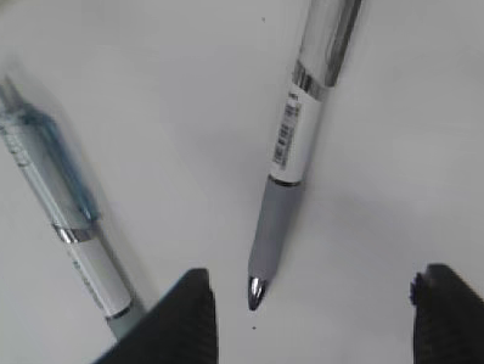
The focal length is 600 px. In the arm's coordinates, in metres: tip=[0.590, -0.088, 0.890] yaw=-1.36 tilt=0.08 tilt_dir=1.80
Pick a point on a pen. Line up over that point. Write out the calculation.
Pen: at (29, 132)
Where the gripper would land: (327, 118)
Offset right in the picture ≈ -0.102 m
Offset up in the picture ≈ -0.006 m
Picture right, in the arm's axes = (cos(yaw), sin(yaw)) = (cos(-1.36), sin(-1.36)) = (0.209, -0.978)
Picture up, in the arm's axes = (-sin(yaw), cos(yaw)) = (0.978, 0.209)
Move = offset right × picture right + offset up × picture up = -0.102 × (0.209, -0.978) + (-0.006) × (0.978, 0.209) = (-0.027, 0.099) m
Target = tip + move = (0.590, -0.088) + (-0.027, 0.099) = (0.563, 0.011) m
Length of the move = √((-0.027)² + 0.099²) = 0.103 m
Lined up before the move (within 0.02 m)? 0.103 ≥ 0.02, so no
